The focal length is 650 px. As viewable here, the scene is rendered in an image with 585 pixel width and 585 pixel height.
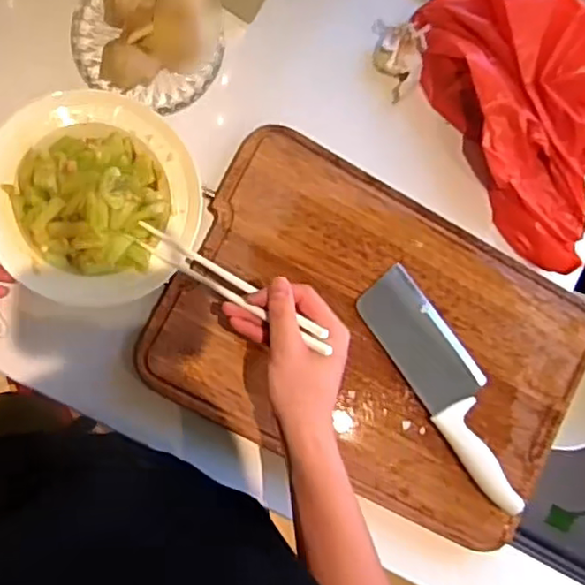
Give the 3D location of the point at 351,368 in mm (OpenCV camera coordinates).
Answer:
(58, 76, 671)

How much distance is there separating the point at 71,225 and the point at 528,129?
18.15 inches

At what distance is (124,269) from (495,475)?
1.399 feet

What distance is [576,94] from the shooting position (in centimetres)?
70.8

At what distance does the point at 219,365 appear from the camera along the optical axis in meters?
0.631

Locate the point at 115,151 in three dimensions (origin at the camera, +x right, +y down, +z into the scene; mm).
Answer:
(-169, -135, 605)

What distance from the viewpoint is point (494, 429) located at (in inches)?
28.10

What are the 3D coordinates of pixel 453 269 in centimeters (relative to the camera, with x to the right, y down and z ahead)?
(16.7, -2.4, 71.0)

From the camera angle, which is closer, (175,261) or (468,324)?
(175,261)

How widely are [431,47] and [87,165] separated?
37.5 cm

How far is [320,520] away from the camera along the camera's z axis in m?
0.509

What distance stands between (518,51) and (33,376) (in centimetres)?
56.9

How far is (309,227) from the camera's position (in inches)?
26.12

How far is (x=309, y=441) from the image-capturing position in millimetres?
515

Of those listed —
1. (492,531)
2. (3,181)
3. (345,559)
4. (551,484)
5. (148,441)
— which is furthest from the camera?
(551,484)

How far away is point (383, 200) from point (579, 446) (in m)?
0.522

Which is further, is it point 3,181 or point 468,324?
point 468,324

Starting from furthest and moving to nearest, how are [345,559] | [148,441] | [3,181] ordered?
1. [148,441]
2. [3,181]
3. [345,559]

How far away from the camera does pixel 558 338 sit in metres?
0.739

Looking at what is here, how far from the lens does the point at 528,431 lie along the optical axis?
0.724 metres

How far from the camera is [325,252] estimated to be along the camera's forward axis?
669mm

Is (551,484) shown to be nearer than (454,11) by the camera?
No

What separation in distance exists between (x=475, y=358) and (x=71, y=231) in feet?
1.416
